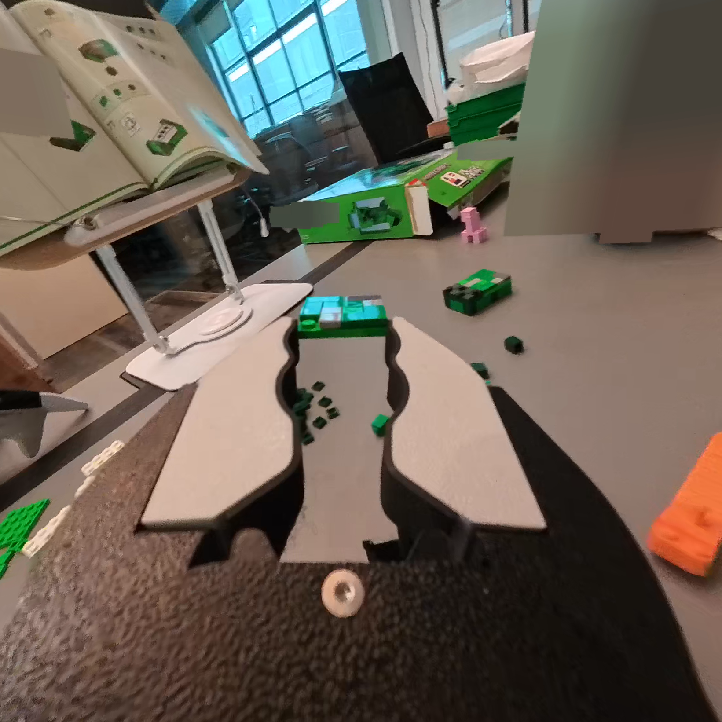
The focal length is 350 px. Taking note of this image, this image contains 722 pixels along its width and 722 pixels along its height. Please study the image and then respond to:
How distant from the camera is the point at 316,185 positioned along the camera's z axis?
11.790 feet

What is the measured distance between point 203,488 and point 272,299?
43.5cm

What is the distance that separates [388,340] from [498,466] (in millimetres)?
55

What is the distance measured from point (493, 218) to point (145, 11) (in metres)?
0.494

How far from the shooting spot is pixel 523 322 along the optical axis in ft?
0.923

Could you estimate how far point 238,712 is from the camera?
0.133ft

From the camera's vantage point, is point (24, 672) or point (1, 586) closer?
point (24, 672)

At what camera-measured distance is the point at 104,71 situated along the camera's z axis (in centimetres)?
30.3

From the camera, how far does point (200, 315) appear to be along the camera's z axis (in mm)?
509

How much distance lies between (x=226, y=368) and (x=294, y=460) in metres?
0.039

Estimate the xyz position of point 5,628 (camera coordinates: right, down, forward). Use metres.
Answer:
(-0.195, 0.146, 0.188)

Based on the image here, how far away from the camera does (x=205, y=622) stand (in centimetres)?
4.7

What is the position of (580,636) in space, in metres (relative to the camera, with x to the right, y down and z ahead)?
(0.028, 0.035, 0.049)

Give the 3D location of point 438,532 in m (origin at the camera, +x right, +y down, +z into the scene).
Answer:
(0.014, 0.032, 0.069)

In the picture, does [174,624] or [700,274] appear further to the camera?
[700,274]

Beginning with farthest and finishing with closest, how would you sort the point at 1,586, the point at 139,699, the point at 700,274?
the point at 700,274, the point at 1,586, the point at 139,699

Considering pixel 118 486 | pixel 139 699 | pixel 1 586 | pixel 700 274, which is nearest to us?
pixel 139 699

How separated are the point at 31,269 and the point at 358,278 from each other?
32.7 centimetres

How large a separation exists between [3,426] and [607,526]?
43.8 centimetres

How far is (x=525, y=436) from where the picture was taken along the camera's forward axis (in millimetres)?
82

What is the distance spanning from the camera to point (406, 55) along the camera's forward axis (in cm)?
363.2

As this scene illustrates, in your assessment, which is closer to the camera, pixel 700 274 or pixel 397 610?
pixel 397 610

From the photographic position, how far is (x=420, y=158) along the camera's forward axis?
606 mm
